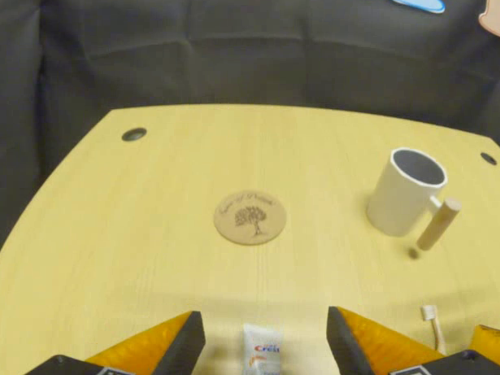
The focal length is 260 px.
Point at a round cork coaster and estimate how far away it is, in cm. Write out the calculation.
Position in the image: (250, 215)
Edges: (214, 217), (286, 217)
Span in pixels = 286 − 214 = 72 px
True span ≈ 10.2 cm
Distance from the camera = focal length × true span ÷ span in pixels = 260 × 10.2 ÷ 72 = 36.8 cm
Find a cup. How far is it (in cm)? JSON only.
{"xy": [413, 185], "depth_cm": 27.7}
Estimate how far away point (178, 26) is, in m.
0.562
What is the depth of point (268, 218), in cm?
36.2
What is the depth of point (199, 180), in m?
0.426
